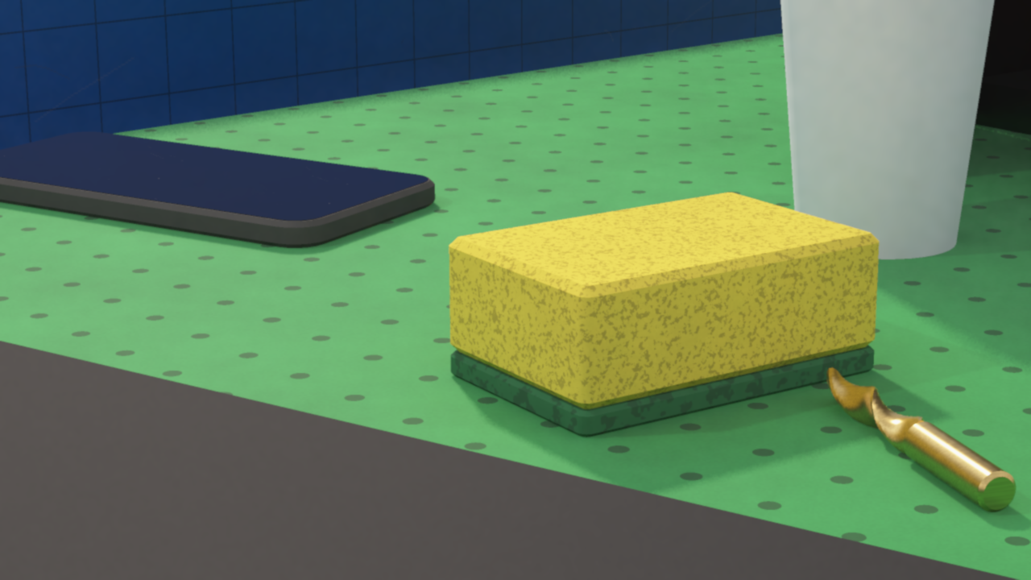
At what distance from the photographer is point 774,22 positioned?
45.68 inches

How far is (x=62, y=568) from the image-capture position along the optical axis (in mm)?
354

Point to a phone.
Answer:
(207, 188)

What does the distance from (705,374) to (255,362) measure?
0.112 meters

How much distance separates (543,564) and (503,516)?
23 millimetres

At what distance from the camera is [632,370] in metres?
0.453

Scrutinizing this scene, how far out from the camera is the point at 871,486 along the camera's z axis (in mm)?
422

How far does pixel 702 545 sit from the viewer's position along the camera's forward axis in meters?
0.362

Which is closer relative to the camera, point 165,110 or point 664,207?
point 664,207

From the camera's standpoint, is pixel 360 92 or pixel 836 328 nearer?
pixel 836 328

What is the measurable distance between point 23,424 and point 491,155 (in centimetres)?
33.2

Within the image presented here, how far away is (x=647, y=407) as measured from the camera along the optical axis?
45.8 centimetres

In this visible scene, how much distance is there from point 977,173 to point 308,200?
0.752ft

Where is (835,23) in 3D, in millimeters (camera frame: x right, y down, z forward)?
(88, -73, 577)

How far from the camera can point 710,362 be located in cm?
46.5

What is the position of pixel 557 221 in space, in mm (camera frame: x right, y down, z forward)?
(10, -16, 498)

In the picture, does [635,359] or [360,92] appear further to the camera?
[360,92]

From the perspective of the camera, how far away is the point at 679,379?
0.461 meters
